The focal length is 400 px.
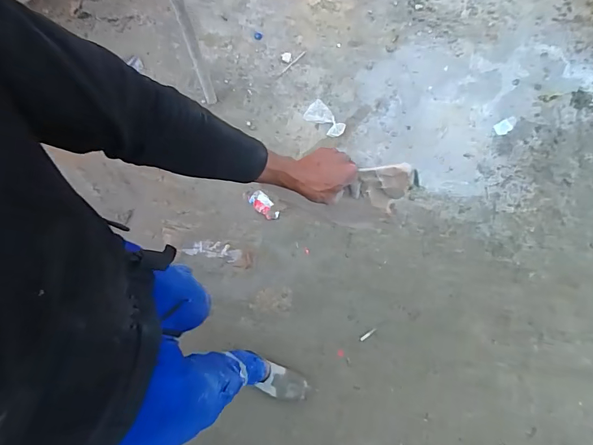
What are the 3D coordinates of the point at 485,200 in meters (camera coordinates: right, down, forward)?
(0.800, -0.093, 1.677)

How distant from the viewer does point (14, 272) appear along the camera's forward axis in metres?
0.254

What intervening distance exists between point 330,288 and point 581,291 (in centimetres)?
97.6

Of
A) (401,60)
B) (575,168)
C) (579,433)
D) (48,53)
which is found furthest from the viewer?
(401,60)

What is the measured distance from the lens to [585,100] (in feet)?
6.139

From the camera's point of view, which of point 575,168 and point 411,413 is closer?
point 411,413

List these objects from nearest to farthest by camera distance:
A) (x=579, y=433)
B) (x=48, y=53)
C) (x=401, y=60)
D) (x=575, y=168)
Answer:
1. (x=48, y=53)
2. (x=579, y=433)
3. (x=575, y=168)
4. (x=401, y=60)

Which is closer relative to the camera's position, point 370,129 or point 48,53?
point 48,53

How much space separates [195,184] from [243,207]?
0.251 m

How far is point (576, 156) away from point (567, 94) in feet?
1.108

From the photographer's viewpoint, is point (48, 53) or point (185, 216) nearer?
point (48, 53)

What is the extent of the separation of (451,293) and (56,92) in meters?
1.476

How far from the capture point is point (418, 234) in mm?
1620

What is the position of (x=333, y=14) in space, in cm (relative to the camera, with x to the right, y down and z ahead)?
(18.7, -105.3, 202.7)

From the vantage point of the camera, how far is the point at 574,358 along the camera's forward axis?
57.63 inches

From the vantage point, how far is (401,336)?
1.472m

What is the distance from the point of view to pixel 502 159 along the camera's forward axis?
1762mm

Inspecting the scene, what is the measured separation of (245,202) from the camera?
168.3cm

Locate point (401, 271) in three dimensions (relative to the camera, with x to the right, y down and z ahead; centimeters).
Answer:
(41.1, 19.3, 154.8)

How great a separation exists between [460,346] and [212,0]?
2022 millimetres

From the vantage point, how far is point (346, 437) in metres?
1.359

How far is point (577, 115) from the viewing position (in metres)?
1.845

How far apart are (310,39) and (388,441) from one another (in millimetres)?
1791
